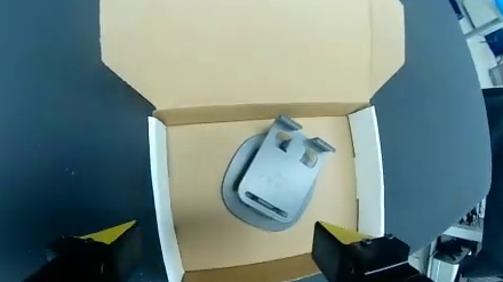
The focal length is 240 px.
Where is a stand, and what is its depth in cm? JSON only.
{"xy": [271, 183], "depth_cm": 20.5}
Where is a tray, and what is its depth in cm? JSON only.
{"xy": [193, 203], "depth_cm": 21.1}
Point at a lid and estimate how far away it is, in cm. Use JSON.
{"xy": [249, 9], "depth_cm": 16.2}
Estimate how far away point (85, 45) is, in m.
0.214
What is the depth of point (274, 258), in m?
0.214
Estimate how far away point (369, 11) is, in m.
0.168
